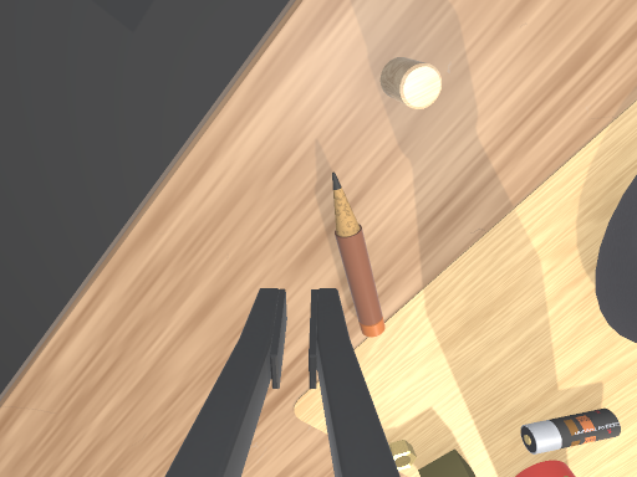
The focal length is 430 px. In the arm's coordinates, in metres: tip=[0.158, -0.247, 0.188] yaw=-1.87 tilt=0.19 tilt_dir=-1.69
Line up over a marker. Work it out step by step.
Marker: at (356, 265)
Going straight down, the gripper lands at: (264, 158)
Gap right in the image ~ 0.043 m
Gap up in the image ~ -0.056 m
Image right, in the arm's axes = (cos(yaw), sin(yaw)) = (cos(-1.87), sin(-1.87)) = (-0.295, -0.956)
Image up, in the arm's axes = (-sin(yaw), cos(yaw)) = (0.956, -0.295)
Move = gap right * image right + gap up * image up = 0.043 * (-0.295, -0.956) + (-0.056) * (0.956, -0.295) = (-0.066, -0.025) m
Goal = tip + move = (0.158, -0.247) + (-0.066, -0.025) = (0.092, -0.272) m
Distance to move = sqrt((-0.066)**2 + (-0.025)**2) = 0.071 m
Lined up before moving (within 0.02 m)? 0.071 >= 0.02, so no
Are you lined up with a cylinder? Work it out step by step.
Cylinder: at (411, 82)
Going straight down, the gripper lands at: (264, 158)
Gap right in the image ~ 0.058 m
Gap up in the image ~ 0.036 m
Image right, in the arm's axes = (cos(yaw), sin(yaw)) = (cos(-1.87), sin(-1.87)) = (-0.295, -0.956)
Image up, in the arm's axes = (-sin(yaw), cos(yaw)) = (0.956, -0.295)
Move = gap right * image right + gap up * image up = 0.058 * (-0.295, -0.956) + 0.036 * (0.956, -0.295) = (0.017, -0.066) m
Goal = tip + move = (0.158, -0.247) + (0.017, -0.066) = (0.175, -0.313) m
Distance to move = sqrt(0.017**2 + (-0.066)**2) = 0.068 m
Lined up (within 0.02 m)? 0.068 >= 0.02, so no
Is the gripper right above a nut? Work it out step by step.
Nut: at (404, 454)
Going straight down, the gripper lands at: (264, 158)
Gap right in the image ~ 0.086 m
Gap up in the image ~ -0.222 m
Image right, in the arm's axes = (cos(yaw), sin(yaw)) = (cos(-1.87), sin(-1.87)) = (-0.295, -0.956)
Image up, in the arm's axes = (-sin(yaw), cos(yaw)) = (0.956, -0.295)
Move = gap right * image right + gap up * image up = 0.086 * (-0.295, -0.956) + (-0.222) * (0.956, -0.295) = (-0.238, -0.017) m
Goal = tip + move = (0.158, -0.247) + (-0.238, -0.017) = (-0.080, -0.264) m
Distance to move = sqrt((-0.238)**2 + (-0.017)**2) = 0.239 m
Lined up (within 0.02 m)? 0.239 >= 0.02, so no
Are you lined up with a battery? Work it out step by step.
Battery: at (570, 430)
Going straight down, the gripper lands at: (264, 158)
Gap right in the image ~ 0.215 m
Gap up in the image ~ -0.219 m
Image right, in the arm's axes = (cos(yaw), sin(yaw)) = (cos(-1.87), sin(-1.87)) = (-0.295, -0.956)
Image up, in the arm's axes = (-sin(yaw), cos(yaw)) = (0.956, -0.295)
Move = gap right * image right + gap up * image up = 0.215 * (-0.295, -0.956) + (-0.219) * (0.956, -0.295) = (-0.273, -0.141) m
Goal = tip + move = (0.158, -0.247) + (-0.273, -0.141) = (-0.115, -0.388) m
Distance to move = sqrt((-0.273)**2 + (-0.141)**2) = 0.307 m
Lined up (within 0.02 m)? 0.307 >= 0.02, so no
